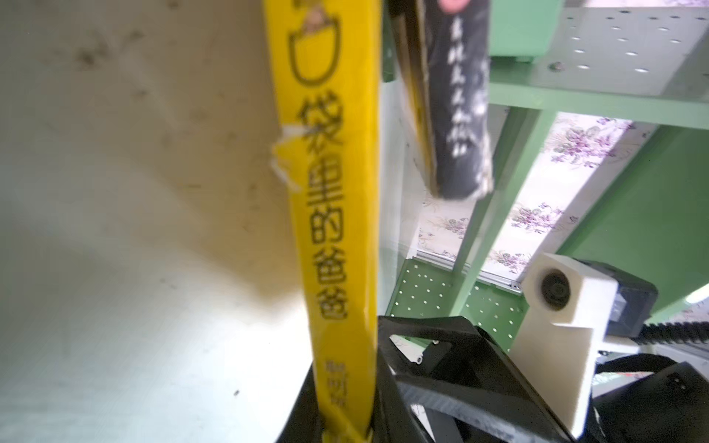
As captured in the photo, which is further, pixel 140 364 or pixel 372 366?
pixel 140 364

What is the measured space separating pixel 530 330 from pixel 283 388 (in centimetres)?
17.5

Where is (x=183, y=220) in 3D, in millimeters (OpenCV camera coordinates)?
(-56, 1, 84)

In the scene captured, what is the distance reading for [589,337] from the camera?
0.13m

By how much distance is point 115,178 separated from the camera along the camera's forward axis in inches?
2.52

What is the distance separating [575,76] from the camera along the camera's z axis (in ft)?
0.51

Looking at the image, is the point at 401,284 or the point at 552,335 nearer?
the point at 552,335

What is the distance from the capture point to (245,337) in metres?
0.13

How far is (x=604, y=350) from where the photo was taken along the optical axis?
13.5cm

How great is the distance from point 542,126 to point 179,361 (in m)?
0.24

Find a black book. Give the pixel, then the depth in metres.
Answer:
(456, 114), 0.056 metres

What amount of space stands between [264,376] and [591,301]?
0.18 metres

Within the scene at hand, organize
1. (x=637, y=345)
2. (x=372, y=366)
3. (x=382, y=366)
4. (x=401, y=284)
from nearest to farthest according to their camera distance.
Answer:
1. (x=372, y=366)
2. (x=382, y=366)
3. (x=637, y=345)
4. (x=401, y=284)

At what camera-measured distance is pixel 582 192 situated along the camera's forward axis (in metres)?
0.55

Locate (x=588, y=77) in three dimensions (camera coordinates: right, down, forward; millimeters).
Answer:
(148, -82, 154)

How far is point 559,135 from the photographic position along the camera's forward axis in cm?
47.8

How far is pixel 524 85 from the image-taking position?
0.15 m

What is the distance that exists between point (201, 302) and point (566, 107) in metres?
0.22
